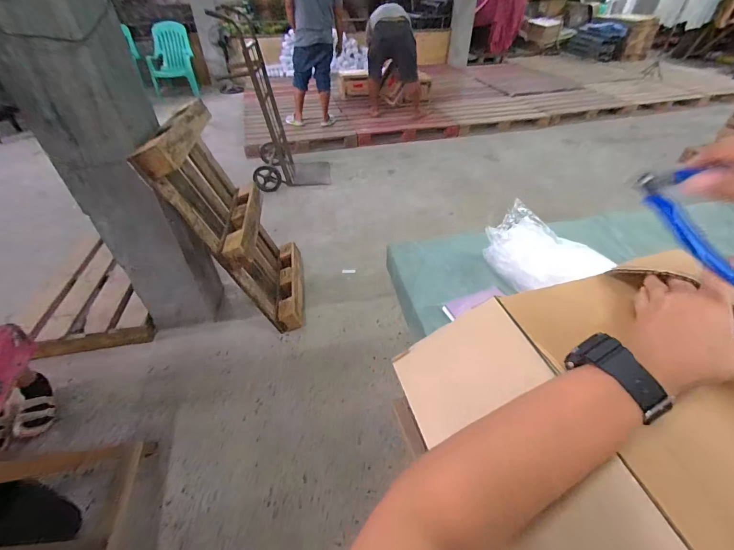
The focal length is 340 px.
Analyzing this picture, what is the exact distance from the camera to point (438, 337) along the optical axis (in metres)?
0.393

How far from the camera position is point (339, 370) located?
158.2 cm

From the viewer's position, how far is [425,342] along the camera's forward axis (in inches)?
15.62

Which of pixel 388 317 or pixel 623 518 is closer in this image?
pixel 623 518

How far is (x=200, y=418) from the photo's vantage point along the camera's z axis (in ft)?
4.805

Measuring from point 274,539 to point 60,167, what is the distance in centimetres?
147.0

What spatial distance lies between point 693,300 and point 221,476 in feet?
4.782

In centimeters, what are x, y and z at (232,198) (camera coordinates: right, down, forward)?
(-71.0, -40.1, 177.8)

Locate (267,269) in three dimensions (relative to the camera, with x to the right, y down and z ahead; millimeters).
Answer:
(-571, -33, 1939)

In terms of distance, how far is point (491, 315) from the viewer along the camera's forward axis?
37.2cm

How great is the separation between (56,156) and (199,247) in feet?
1.975

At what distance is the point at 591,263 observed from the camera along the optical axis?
0.674 m

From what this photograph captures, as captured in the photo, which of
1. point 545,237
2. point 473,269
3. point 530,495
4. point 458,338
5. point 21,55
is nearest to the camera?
point 530,495

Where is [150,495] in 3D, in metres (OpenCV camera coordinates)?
(-0.771, 0.785, 1.200)

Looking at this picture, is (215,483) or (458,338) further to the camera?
(215,483)

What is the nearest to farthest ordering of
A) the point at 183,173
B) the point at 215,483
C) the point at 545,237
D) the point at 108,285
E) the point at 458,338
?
the point at 458,338 → the point at 545,237 → the point at 215,483 → the point at 183,173 → the point at 108,285

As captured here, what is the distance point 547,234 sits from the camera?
0.703 m

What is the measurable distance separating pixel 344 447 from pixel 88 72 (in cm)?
158.5

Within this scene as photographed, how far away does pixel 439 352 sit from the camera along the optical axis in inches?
15.01

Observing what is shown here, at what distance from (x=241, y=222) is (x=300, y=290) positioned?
0.489 meters

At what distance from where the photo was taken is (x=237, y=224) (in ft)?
5.258

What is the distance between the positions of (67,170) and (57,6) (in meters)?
0.490

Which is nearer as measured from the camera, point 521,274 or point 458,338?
point 458,338
